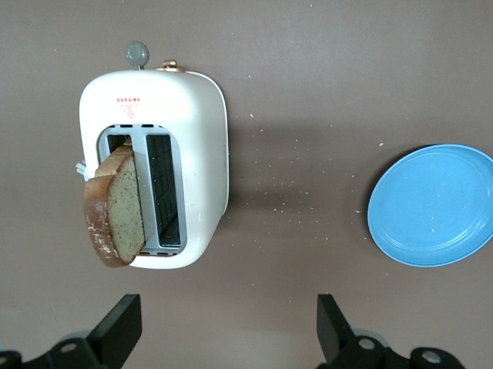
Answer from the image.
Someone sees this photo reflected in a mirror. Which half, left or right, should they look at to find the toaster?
right

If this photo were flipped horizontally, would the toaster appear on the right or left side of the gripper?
right

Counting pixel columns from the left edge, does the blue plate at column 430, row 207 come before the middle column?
no

